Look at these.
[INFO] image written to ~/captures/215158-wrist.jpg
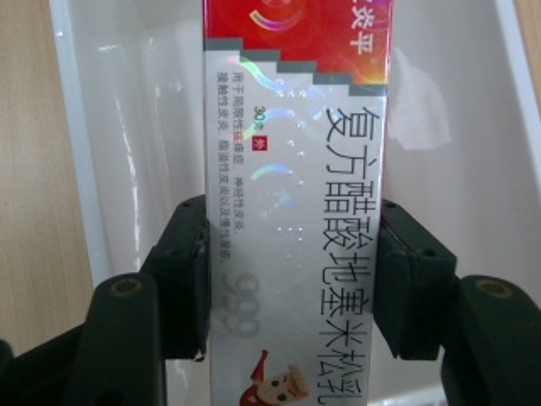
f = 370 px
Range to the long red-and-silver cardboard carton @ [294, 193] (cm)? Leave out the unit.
8.3

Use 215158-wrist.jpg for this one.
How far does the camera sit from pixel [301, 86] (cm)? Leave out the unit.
7.9

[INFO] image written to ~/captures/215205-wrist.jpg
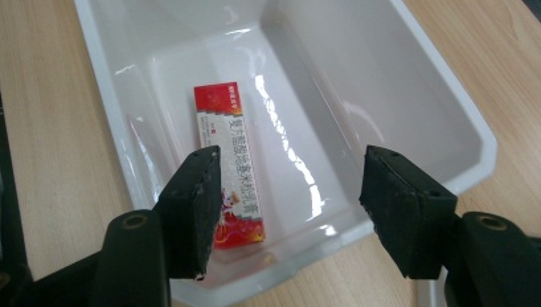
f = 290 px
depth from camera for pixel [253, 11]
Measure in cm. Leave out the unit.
30.0

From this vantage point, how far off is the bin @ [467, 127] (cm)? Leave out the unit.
15.7

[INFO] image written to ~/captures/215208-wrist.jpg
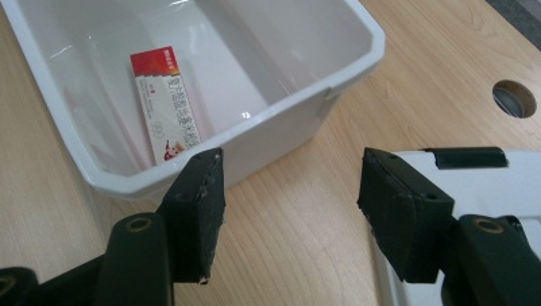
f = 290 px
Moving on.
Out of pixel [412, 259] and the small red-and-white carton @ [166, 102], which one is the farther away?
small red-and-white carton @ [166, 102]

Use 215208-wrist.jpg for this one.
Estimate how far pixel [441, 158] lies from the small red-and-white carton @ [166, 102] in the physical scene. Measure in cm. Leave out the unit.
24.9

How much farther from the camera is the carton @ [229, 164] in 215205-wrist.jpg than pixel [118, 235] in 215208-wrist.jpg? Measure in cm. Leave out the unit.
17.1

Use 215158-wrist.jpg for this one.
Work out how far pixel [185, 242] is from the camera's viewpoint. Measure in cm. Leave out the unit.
7.5

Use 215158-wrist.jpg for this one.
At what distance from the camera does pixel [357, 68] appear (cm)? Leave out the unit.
7.8

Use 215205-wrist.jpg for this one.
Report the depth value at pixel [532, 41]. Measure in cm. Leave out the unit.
34.8

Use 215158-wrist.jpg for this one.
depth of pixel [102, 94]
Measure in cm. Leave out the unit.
25.6

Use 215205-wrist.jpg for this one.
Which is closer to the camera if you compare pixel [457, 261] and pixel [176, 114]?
pixel [457, 261]

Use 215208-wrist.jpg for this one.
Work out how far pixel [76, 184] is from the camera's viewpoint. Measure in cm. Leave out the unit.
25.2

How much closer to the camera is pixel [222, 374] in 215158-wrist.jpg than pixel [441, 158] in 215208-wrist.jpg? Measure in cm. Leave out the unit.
17.5

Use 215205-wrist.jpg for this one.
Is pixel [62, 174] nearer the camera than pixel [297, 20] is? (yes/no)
yes

